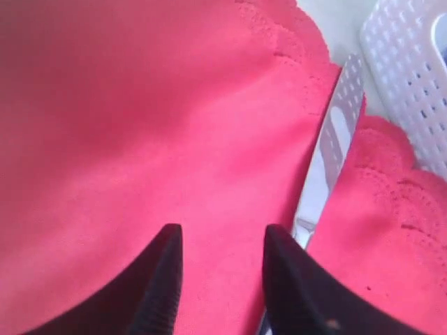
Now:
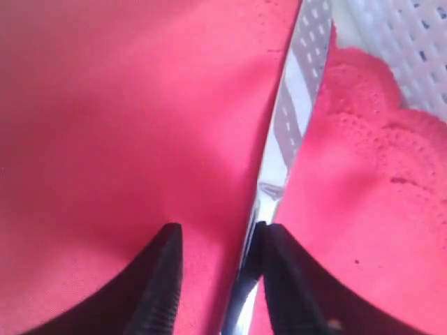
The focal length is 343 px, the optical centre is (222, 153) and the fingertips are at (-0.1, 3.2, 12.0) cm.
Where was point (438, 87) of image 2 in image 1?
[441, 156]
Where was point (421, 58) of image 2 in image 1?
[430, 132]
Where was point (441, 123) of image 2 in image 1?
[445, 184]
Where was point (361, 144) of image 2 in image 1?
[380, 194]
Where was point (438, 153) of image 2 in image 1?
[442, 209]
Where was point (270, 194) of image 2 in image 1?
[307, 228]
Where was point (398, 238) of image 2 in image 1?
[404, 273]
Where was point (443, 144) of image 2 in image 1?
[446, 202]
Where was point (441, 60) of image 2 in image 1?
[444, 136]
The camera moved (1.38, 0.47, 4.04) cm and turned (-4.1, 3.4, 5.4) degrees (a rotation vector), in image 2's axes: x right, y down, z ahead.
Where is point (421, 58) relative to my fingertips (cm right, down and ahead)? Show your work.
Same point in image 1: (430, 132)
Lens distortion: small
Without the rotation = (430, 132) rotated by (4.1, -3.4, -5.4) degrees = (401, 90)
Parallax in y = 90 − 58 = 32 px
Pixels from centre = 90 − 153 = -63 px
Depth = (focal length × move down − pixels from centre × move ahead) / parallax = (343 × 0.47 − (-63) × 4.04) / 32 = (161.21 − (-254.52)) / 32 = 415.73 / 32 = 13.0 cm
Right of the camera = (x − centre x) × depth / focal length = (421 − 222) × 13.0 / 343 = 7.5 cm
Down from the camera = (y − centre y) × depth / focal length = (58 − 153) × 13.0 / 343 = -3.6 cm
Offset = (right, down, depth) − fingertips = (7.5, -3.6, 13.0) − (-0.1, 3.2, 12.0) = (7.6, -6.8, 1.0) cm
If I closed now, would that point be between the fingertips? no
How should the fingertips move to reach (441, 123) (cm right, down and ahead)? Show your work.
Same point in image 1: (445, 184)
Lens distortion: small
Without the rotation = (445, 184) rotated by (4.1, -3.4, -5.4) degrees = (417, 139)
Parallax in x = 417 − 441 = -24 px
Pixels from centre = 417 − 222 = 195 px
Depth = (focal length × move right − pixels from centre × move ahead) / parallax = (343 × 1.38 − 195 × 4.04) / (-24) = (473.34 − 787.8) / (-24) = -314.46 / (-24) = 13.1 cm
Right of the camera = (x − centre x) × depth / focal length = (441 − 222) × 13.1 / 343 = 8.4 cm
Down from the camera = (y − centre y) × depth / focal length = (123 − 153) × 13.1 / 343 = -1.1 cm
Offset = (right, down, depth) − fingertips = (8.4, -1.1, 13.1) − (-0.1, 3.2, 12.0) = (8.5, -4.3, 1.1) cm
If I closed now, would that point be between the fingertips? no
